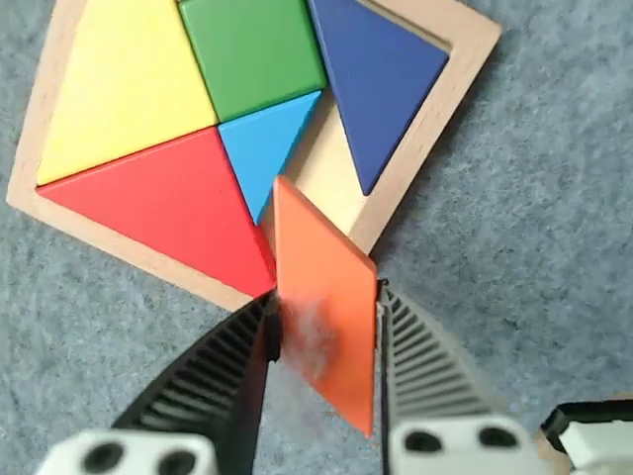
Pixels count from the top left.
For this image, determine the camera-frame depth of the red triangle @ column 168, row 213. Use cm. ~15.1 cm
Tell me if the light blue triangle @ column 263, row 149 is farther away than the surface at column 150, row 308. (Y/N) N
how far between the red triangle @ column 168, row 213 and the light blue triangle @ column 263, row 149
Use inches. ~1.6 in
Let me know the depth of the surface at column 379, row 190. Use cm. ~14.4 cm
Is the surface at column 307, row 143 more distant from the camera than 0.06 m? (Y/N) Y
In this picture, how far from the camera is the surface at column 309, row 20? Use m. ~0.128 m
